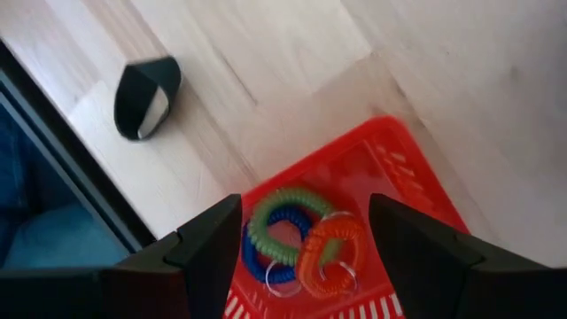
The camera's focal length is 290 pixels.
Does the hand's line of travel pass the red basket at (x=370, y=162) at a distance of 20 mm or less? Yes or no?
no
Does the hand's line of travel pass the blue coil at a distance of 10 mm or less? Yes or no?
no
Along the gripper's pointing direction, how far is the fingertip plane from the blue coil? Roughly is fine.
47 mm from the fingertips.
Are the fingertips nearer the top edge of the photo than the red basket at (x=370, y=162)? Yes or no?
No.
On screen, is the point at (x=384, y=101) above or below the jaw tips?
In the shot, the point at (x=384, y=101) is above the jaw tips.
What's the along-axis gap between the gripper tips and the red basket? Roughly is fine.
About 51 mm.
